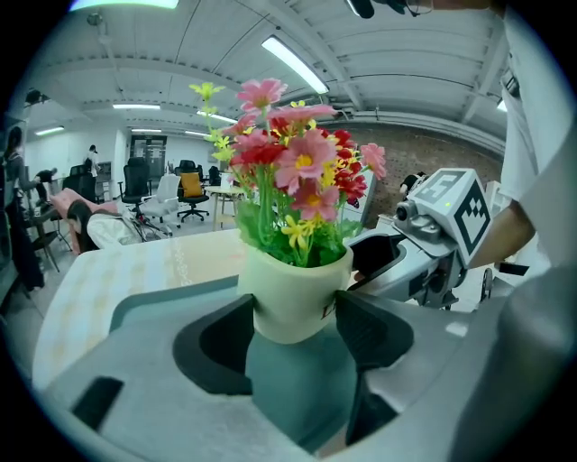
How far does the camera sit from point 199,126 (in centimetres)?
334.6

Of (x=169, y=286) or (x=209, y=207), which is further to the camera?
(x=209, y=207)

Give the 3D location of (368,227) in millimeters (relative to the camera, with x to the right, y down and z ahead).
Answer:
(1366, 15, 2267)

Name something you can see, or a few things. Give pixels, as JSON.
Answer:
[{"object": "cream pot", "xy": [294, 293]}]

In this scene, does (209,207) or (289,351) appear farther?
(209,207)

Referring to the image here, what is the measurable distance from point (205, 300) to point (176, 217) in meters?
2.617

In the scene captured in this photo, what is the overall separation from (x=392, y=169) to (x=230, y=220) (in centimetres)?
265.9

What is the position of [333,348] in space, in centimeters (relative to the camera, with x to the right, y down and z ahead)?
(5.0, 14.8, 13.0)

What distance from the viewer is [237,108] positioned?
99.74 inches

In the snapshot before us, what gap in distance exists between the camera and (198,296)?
0.523ft

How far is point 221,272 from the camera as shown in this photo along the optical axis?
0.230m

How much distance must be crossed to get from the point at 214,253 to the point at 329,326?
0.883 ft

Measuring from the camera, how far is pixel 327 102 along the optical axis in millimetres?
1772

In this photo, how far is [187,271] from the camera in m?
0.209

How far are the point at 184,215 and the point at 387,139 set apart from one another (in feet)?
12.354

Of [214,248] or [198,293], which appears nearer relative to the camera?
[198,293]

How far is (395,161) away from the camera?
1771 millimetres

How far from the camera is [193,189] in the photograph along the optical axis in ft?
6.581
